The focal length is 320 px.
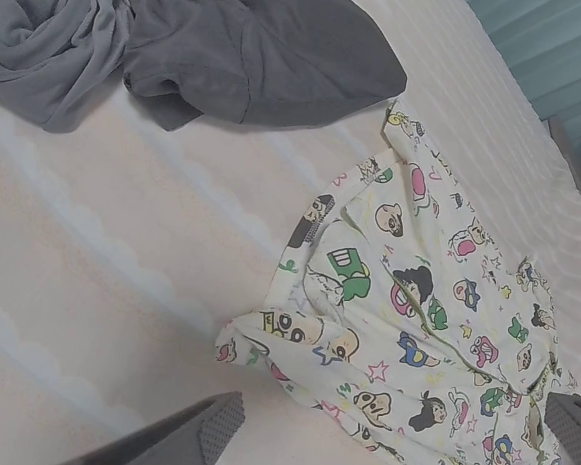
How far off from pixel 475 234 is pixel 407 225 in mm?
153

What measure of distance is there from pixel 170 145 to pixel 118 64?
0.216ft

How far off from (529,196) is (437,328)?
0.58 m

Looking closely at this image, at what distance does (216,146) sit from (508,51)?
1.54 m

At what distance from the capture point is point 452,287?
34.1 centimetres

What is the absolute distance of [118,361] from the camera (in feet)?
0.59

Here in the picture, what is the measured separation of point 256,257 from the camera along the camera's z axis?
0.800 feet

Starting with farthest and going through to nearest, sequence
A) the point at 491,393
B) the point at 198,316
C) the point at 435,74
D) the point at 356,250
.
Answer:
the point at 435,74 → the point at 491,393 → the point at 356,250 → the point at 198,316

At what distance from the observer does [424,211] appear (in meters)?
0.34

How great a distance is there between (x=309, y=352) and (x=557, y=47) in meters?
1.64

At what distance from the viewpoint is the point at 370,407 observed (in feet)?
0.79

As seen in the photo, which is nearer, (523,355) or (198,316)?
(198,316)

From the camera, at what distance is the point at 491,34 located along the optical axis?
111.6 centimetres

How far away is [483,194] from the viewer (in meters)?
0.48

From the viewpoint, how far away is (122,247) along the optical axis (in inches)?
7.87

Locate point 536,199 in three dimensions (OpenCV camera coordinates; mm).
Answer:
(637, -94, 676)

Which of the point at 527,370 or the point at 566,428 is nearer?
the point at 566,428

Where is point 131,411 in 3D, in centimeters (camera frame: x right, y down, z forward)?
(-9.9, 10.1, 17.4)

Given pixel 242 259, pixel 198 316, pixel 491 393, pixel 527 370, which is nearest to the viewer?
pixel 198 316

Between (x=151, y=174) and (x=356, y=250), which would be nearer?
(x=151, y=174)

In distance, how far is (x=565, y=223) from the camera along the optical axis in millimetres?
711

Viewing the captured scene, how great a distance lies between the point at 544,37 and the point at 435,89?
3.750 ft

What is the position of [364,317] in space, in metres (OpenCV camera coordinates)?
(0.061, 0.074, 0.267)
